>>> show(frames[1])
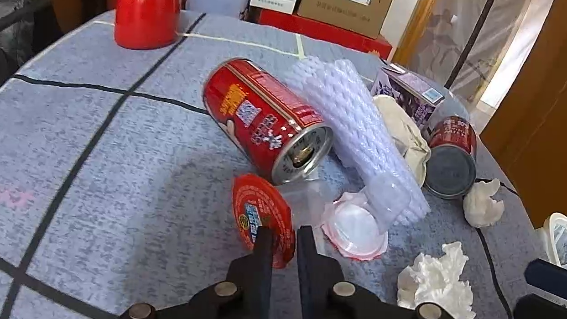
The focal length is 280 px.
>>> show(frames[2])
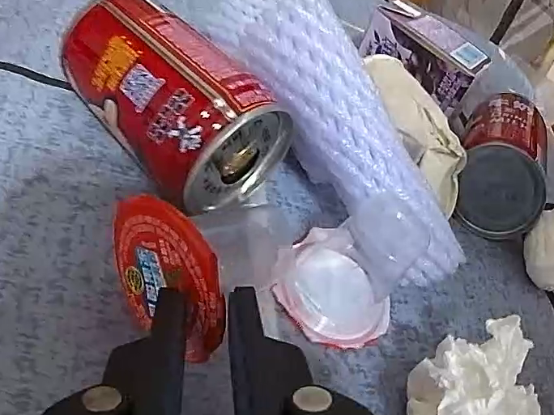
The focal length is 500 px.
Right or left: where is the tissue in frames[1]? right
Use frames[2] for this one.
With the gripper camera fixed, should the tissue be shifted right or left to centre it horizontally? left
